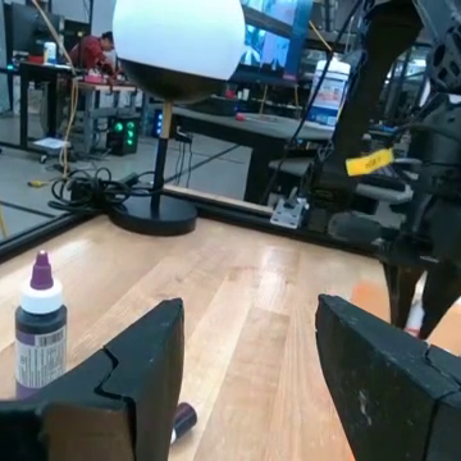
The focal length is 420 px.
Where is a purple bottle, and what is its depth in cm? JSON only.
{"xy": [41, 315], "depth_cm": 27.7}
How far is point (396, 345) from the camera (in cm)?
7.5
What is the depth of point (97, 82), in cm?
419.2
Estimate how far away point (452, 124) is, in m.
0.332
